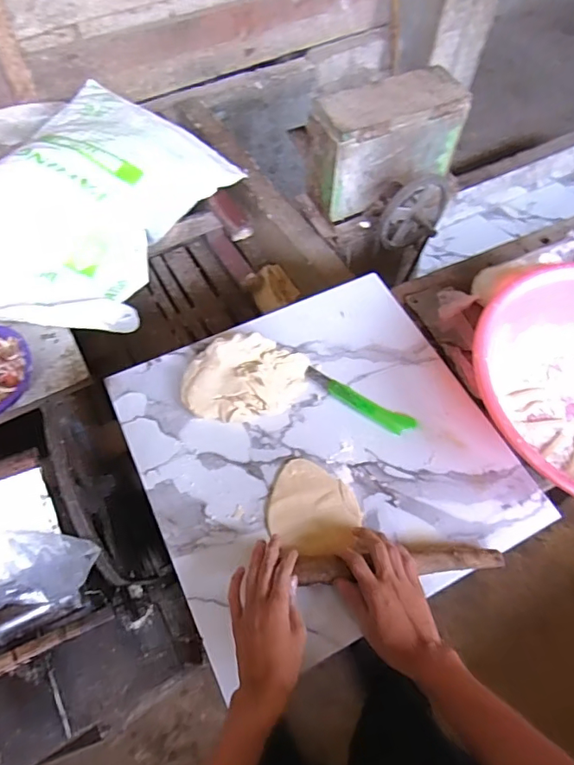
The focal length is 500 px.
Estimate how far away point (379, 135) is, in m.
1.11
